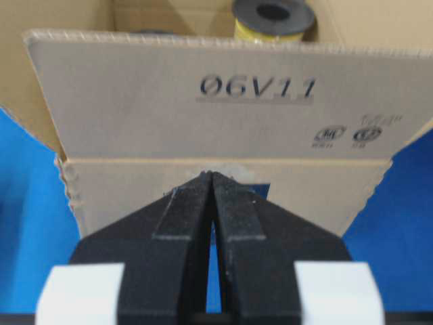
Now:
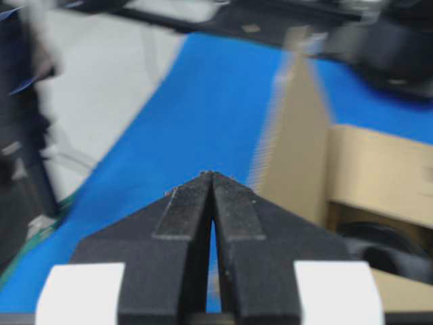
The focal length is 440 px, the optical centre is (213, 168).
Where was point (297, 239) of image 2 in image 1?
on the gripper
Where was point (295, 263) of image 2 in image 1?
on the gripper
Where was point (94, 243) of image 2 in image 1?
on the gripper
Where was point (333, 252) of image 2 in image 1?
on the gripper
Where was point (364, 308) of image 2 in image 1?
on the gripper
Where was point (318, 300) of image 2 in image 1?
on the gripper
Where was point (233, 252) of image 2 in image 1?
on the gripper
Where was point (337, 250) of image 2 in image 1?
on the gripper
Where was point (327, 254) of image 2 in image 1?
on the gripper
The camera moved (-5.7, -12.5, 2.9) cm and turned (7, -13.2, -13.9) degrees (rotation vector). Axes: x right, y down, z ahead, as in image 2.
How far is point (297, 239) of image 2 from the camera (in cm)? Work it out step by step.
In image 1: it moves with the camera, so can't triangulate
Estimated depth ≈ 9.6 cm
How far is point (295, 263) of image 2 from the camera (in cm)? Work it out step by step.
In image 1: it moves with the camera, so can't triangulate
Estimated depth ≈ 8.5 cm
